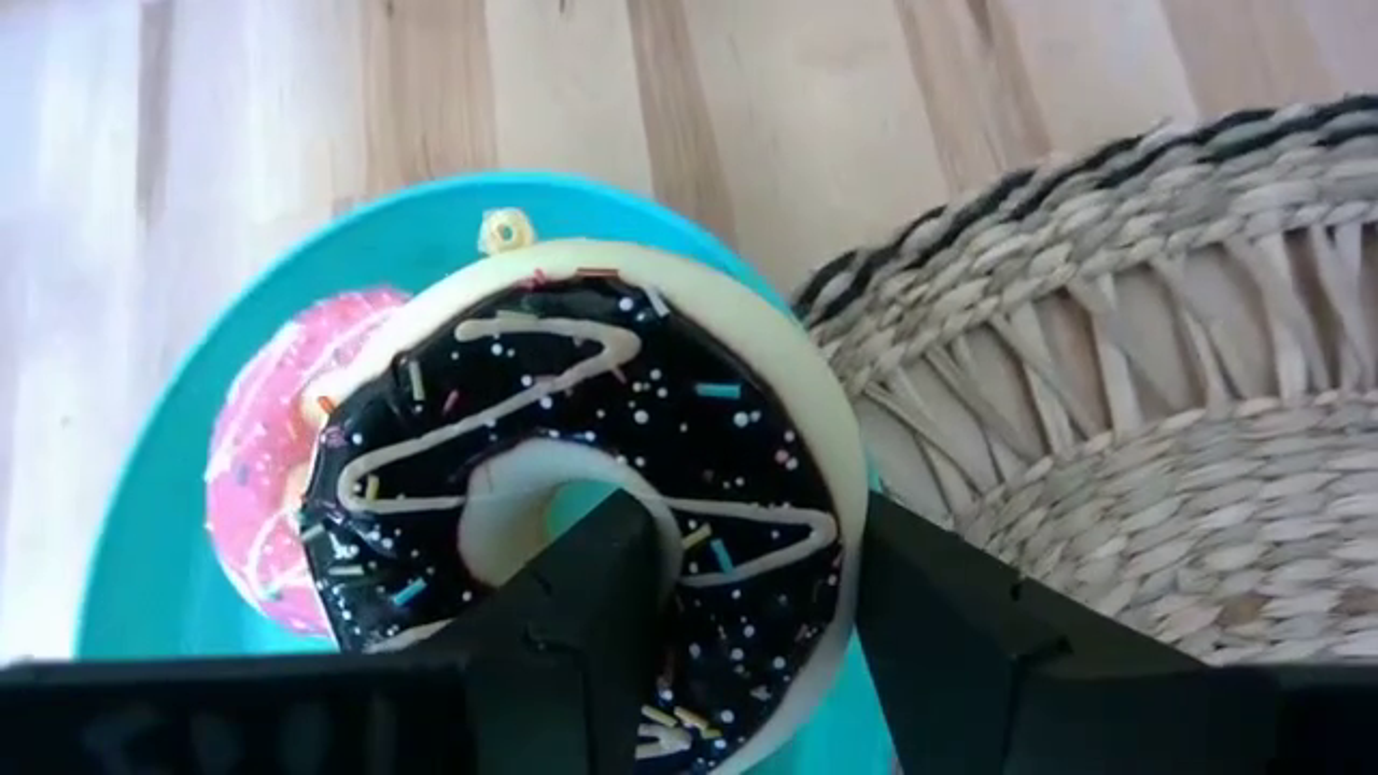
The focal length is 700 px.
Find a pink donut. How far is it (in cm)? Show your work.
Pixel: (259, 463)
Opposite edges: (255, 606), (324, 301)
Size in pixels = √((324 − 255)² + (606 − 301)²) = 313 px
Actual size ≈ 7.0 cm
Distance = focal length × actual size / size in pixels = 700 × 7.0 / 313 = 15.7 cm
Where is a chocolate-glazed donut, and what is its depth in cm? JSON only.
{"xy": [582, 410], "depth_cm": 8.6}
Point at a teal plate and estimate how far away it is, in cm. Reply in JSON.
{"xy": [151, 560], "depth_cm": 18.3}
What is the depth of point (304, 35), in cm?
22.7
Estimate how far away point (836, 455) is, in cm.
8.9
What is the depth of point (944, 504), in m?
0.154
